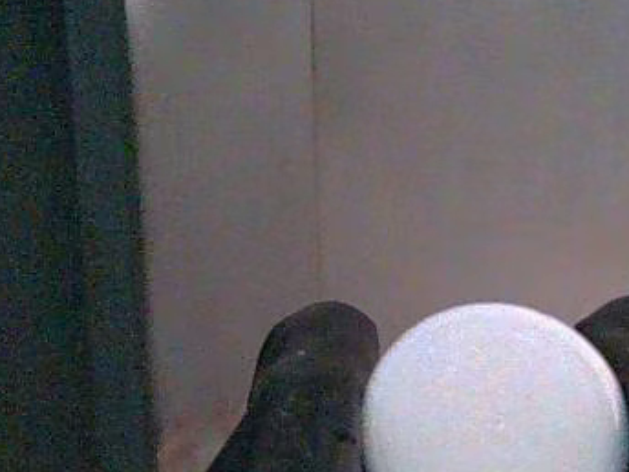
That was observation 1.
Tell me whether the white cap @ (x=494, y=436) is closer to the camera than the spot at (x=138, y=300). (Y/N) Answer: Y.
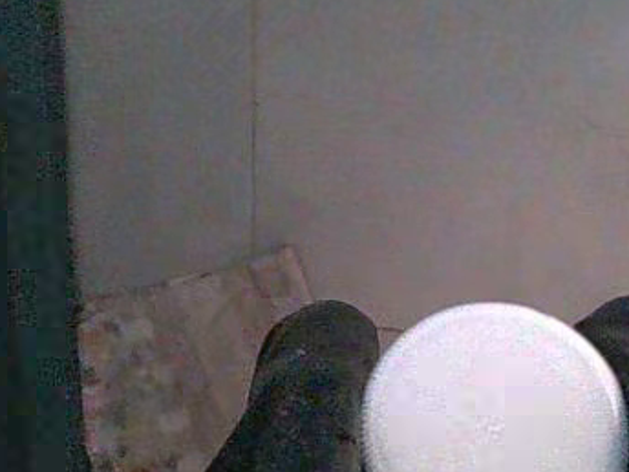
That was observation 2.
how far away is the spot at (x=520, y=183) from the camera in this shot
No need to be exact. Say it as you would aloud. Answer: Twenty-five inches.
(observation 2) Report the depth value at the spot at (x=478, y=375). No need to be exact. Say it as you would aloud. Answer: Three inches.
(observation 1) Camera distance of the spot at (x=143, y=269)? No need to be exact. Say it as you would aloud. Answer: Thirty-three inches.
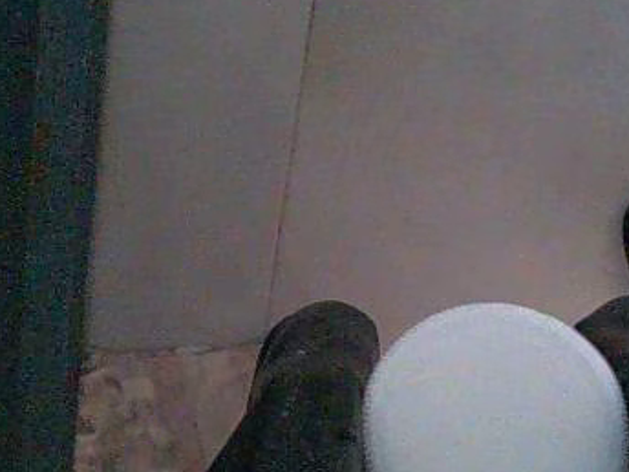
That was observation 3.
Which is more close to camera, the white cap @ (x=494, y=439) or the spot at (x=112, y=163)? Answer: The white cap @ (x=494, y=439).
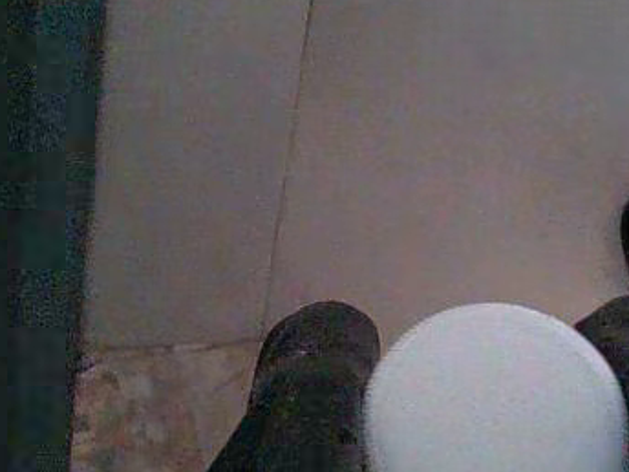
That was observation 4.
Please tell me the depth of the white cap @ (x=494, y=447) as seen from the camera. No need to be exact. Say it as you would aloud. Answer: Three inches.
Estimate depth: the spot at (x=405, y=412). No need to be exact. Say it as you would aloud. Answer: Three inches.
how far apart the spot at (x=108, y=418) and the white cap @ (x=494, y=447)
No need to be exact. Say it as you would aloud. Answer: Thirty-two inches.
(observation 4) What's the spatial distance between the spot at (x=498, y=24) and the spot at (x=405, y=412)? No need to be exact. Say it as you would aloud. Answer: Twenty-four inches.
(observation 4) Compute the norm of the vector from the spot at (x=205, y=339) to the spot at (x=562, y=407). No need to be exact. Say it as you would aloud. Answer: Twenty-eight inches.
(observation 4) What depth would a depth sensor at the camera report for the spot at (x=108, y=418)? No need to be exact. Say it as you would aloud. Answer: Thirty-three inches.
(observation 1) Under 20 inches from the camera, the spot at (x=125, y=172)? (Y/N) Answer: N.
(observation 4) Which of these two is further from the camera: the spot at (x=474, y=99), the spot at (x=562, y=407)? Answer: The spot at (x=474, y=99).
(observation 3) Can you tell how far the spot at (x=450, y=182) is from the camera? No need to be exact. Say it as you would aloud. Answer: Twenty-six inches.
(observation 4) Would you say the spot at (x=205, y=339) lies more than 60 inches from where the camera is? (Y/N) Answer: N.
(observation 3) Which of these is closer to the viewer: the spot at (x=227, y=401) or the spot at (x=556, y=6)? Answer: The spot at (x=556, y=6).
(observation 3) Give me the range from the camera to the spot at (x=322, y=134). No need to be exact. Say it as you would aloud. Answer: Twenty-eight inches.
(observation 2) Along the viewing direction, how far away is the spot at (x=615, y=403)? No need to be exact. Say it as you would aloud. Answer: Three inches.
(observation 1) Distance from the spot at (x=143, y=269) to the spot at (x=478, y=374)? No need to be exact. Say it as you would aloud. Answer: Thirty-one inches.
